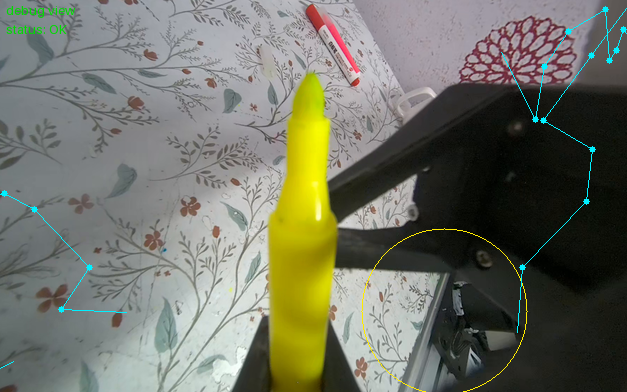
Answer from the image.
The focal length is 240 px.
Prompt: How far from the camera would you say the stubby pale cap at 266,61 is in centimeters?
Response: Around 30.5 centimeters

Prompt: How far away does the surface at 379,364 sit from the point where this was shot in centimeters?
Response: Around 27.1 centimeters

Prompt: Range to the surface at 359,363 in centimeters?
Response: Around 25.4 centimeters

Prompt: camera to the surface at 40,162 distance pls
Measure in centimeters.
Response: Around 14.1 centimeters

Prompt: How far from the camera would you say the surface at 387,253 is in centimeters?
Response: Around 8.5 centimeters

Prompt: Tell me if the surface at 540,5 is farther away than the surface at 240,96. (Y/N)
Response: Y

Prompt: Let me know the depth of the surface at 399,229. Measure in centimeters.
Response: Around 10.1 centimeters

